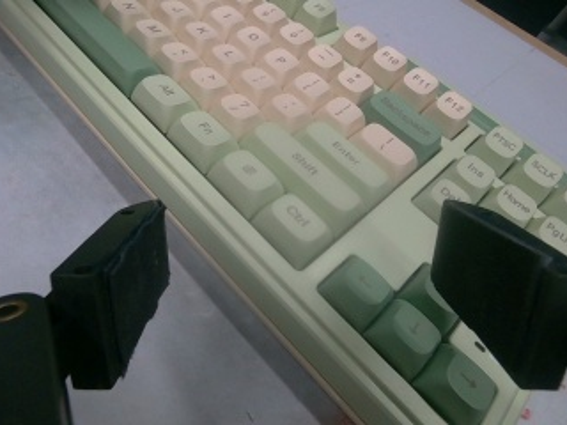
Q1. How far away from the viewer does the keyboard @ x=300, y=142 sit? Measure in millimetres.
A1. Approx. 150 mm

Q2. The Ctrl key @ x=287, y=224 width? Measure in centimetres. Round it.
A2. Approx. 2 cm

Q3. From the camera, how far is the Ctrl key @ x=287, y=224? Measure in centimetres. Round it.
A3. Approx. 12 cm

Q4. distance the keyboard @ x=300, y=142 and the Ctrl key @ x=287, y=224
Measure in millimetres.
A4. Approx. 41 mm

